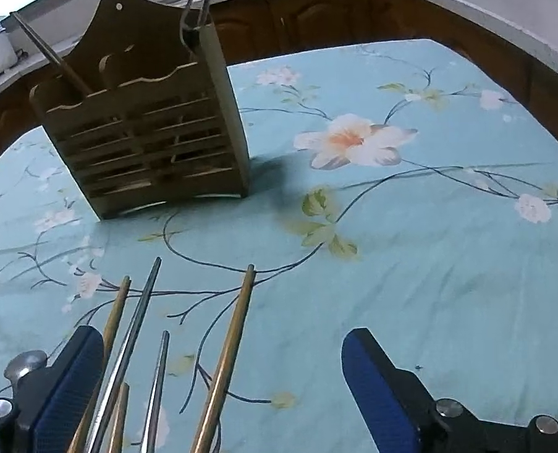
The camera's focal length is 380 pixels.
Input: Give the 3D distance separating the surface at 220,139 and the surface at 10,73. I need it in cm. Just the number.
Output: 161.6
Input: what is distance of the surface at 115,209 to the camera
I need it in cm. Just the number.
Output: 31.3
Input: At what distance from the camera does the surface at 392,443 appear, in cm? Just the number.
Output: 7.9
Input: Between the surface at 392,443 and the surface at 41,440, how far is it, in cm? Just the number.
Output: 8.0
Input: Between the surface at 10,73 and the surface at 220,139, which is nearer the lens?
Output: surface at 220,139
